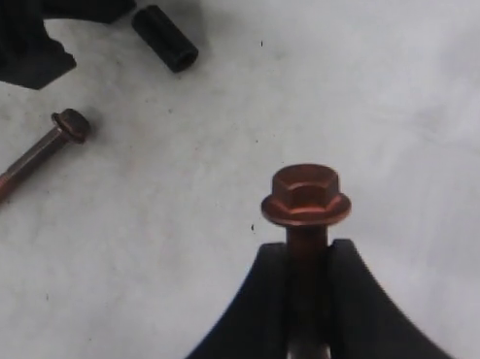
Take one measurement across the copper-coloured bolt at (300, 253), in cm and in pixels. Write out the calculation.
Actual size ≈ 3.9 cm
Opposite edges: (289, 345), (311, 165)
Size in pixels = sqrt((311 - 289)^2 + (345 - 165)^2) = 181 px
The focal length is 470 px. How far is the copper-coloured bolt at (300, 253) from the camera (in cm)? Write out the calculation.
Distance = focal length * actual size / size in pixels = 470 * 3.9 / 181 = 10.1 cm
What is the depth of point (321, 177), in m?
0.098
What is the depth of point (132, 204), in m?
0.250
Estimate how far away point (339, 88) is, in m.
0.260
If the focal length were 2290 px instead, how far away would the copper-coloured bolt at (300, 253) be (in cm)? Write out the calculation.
Distance = focal length * actual size / size in pixels = 2290 * 3.9 / 181 = 49.3 cm
